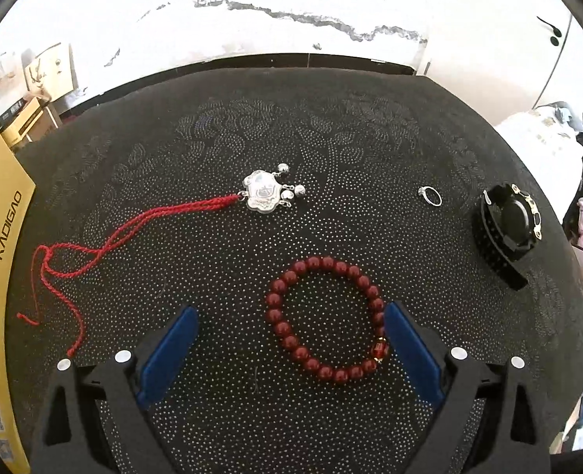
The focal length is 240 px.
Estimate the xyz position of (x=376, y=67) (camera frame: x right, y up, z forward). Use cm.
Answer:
(57.7, 114.7, 126.2)

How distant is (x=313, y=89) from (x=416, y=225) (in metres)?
0.18

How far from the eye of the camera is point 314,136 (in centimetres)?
18.5

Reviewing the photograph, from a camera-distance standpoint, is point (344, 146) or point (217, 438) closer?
point (217, 438)

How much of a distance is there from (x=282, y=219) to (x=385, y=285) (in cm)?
7.2

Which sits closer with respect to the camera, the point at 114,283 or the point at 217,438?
the point at 217,438

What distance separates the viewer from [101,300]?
108 millimetres

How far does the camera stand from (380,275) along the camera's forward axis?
130mm

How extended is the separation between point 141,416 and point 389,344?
0.12m

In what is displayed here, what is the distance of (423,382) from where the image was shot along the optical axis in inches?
2.54

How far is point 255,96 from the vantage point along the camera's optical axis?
8.45 inches

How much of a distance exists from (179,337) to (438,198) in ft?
0.64

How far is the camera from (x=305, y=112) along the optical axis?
0.20 meters

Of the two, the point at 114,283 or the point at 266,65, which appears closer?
the point at 114,283

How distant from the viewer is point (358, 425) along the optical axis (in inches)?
3.50

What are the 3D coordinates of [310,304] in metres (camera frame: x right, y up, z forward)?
(0.010, -0.034, 0.120)

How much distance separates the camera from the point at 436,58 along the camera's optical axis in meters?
1.02

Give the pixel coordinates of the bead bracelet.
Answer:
(324,319)
